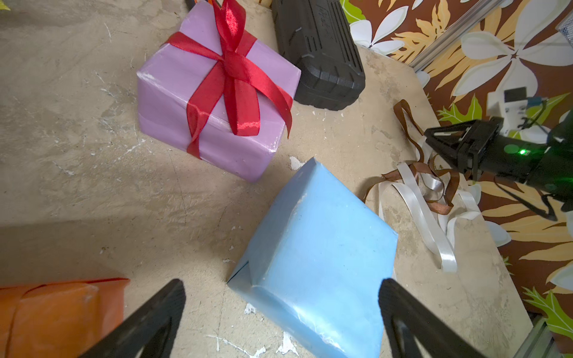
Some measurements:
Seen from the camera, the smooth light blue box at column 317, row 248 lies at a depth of 18 cm.
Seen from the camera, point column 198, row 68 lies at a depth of 19 cm.
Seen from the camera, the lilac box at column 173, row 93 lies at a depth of 17 cm.
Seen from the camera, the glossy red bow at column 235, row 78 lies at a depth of 18 cm.
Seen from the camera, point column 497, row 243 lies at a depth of 55 cm.
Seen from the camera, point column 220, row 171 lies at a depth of 24 cm.
